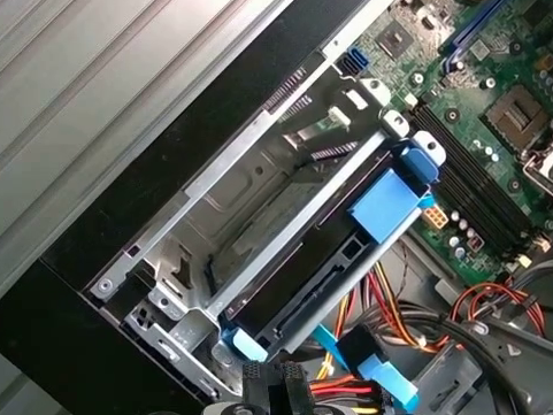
Estimate, in the real 3D scene, the distance from the disk at pixel (336, 255) to the point at (59, 283). Answer in cm. A rough figure will do. Just the number. Answer: 11
does the camera sit more than 6.8 cm from the open computer case at pixel (106, 325)
Yes or no? Answer: yes
Relative to the disk at pixel (336, 255), how far back does the point at (508, 324) sit, in cm? A rough figure will do. Just the number. Answer: 13
Estimate depth: the point at (236, 86). Answer in cm. A rough figure will do. Just the number. Answer: 17
depth from camera for the point at (59, 283)
Answer in cm. A rough figure will do. Just the number. Answer: 16
From the open computer case at pixel (106, 325), how far is the grey metal drive cage at pixel (220, 233), in cm? A rough figure will do. Just the number. Answer: 18
Estimate how far from the lens the grey metal drive cage at pixel (220, 233) is. Answer in cm. A rough figure will do. Just the number. Answer: 34
Need to know the nearer one: the point at (340, 97) or the point at (466, 337). Answer: point at (340, 97)
